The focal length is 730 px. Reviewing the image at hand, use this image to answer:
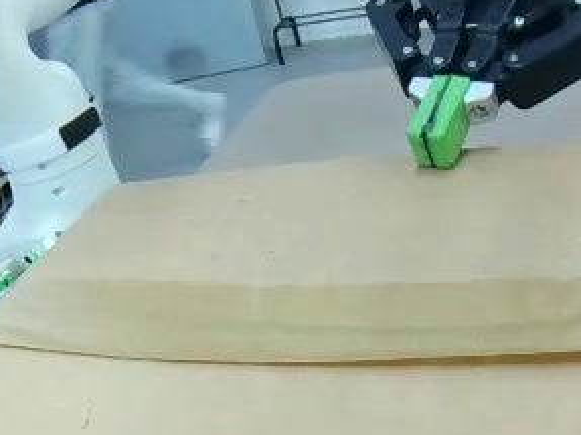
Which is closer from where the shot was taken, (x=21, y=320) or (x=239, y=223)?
(x=21, y=320)

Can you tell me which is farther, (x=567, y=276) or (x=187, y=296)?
(x=187, y=296)

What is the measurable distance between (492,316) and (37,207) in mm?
610

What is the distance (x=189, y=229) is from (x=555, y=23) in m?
0.195

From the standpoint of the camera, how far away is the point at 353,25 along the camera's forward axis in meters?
4.117

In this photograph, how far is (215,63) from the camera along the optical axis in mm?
4228

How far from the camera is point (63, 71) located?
2.305ft

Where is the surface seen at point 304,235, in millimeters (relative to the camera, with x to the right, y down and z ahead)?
(6, 7, 293)

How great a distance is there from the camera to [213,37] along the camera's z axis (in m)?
4.145

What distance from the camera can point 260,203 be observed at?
332mm

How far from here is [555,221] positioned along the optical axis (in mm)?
256

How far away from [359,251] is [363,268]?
0.017 meters

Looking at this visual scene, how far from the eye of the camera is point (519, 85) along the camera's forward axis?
1.018 feet

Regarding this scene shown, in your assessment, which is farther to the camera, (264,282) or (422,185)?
(422,185)

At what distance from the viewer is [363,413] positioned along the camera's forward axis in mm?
184

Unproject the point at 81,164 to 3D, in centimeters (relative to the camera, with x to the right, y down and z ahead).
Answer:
(-21.1, -5.7, 72.9)

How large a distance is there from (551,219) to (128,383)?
160mm

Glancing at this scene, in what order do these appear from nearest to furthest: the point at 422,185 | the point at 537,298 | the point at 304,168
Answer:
the point at 537,298 < the point at 422,185 < the point at 304,168

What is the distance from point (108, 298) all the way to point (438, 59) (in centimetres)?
17.7

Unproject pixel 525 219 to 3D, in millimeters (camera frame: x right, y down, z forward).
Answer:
(86, -1, 262)

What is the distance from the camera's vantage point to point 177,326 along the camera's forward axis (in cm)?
25.0

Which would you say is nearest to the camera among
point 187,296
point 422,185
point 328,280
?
point 328,280

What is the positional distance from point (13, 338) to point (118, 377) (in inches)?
2.99
